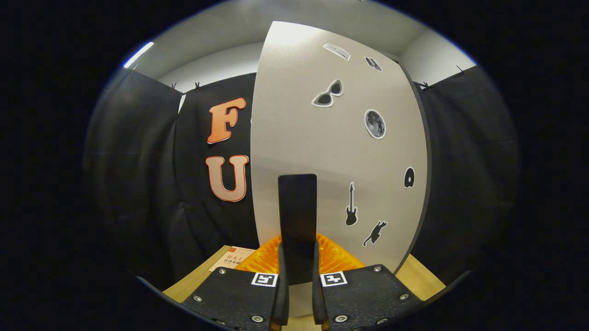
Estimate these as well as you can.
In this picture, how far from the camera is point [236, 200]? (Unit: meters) 0.749 m
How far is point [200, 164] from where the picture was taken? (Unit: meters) 0.786 m
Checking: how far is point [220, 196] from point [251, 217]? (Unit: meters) 0.231 m
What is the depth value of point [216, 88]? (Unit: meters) 0.798 m
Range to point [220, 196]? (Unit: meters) 0.764 m
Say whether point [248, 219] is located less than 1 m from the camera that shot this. yes
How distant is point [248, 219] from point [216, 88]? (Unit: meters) 1.021 m
